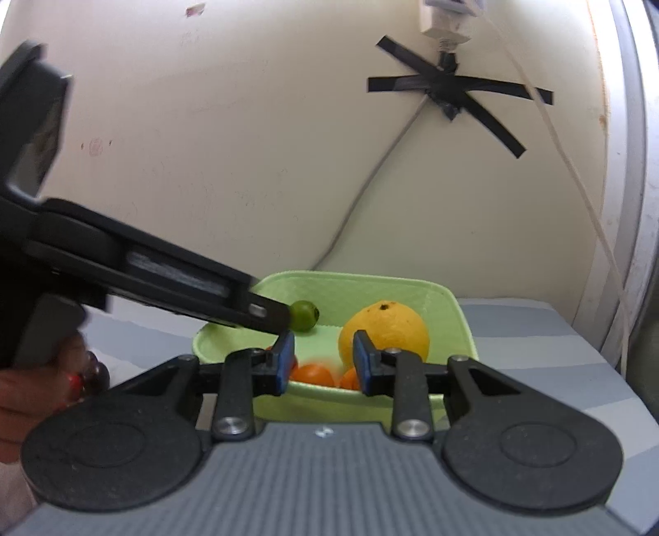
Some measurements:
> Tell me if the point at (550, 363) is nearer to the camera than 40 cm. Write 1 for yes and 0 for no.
1
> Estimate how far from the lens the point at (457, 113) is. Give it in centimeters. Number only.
29.0
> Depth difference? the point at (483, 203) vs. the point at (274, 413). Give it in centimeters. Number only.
18.8
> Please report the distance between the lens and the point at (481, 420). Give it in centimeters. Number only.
5.4
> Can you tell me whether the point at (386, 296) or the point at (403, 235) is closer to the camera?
point at (386, 296)
